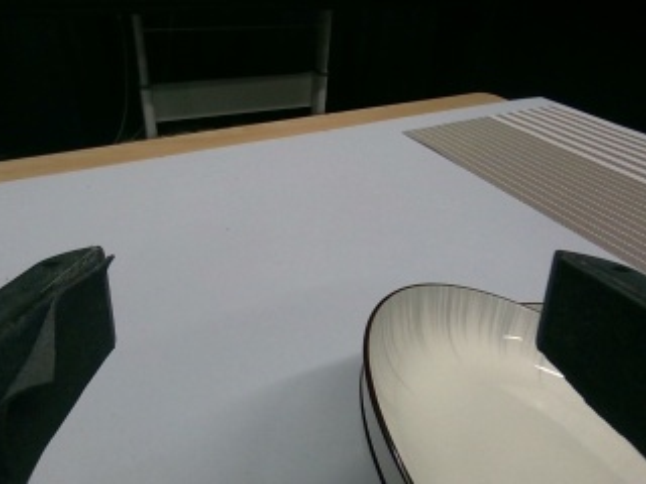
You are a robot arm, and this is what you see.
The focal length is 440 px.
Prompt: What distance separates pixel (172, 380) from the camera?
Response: Around 23.3cm.

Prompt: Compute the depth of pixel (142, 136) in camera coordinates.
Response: I'd say 169.1cm.

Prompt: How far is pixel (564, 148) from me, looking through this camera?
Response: I'd say 54.3cm.

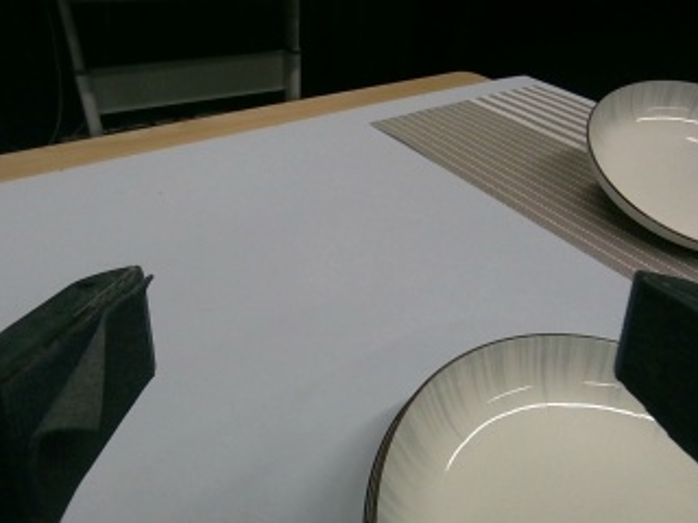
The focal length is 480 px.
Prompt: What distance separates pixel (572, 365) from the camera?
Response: Around 21.8cm.

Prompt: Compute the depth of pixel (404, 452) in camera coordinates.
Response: I'd say 17.8cm.

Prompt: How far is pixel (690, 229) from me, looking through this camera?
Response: I'd say 35.2cm.

